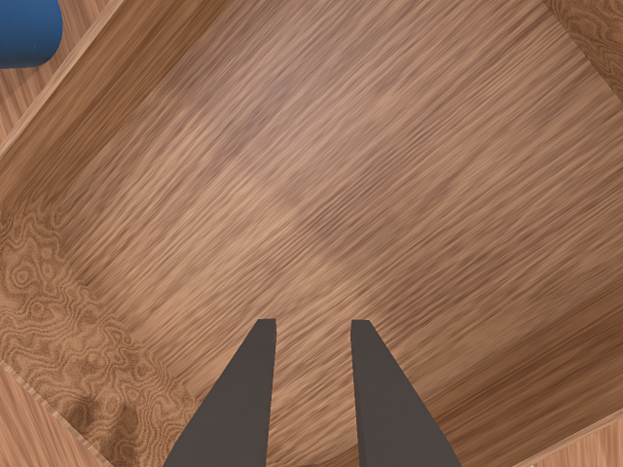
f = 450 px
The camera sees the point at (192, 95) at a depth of 0.249 m.
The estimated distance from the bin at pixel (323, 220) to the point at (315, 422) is 0.138 m.
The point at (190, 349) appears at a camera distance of 0.296 m.
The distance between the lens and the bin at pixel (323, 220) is 0.256 m.
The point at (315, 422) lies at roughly 0.296 m from the camera.
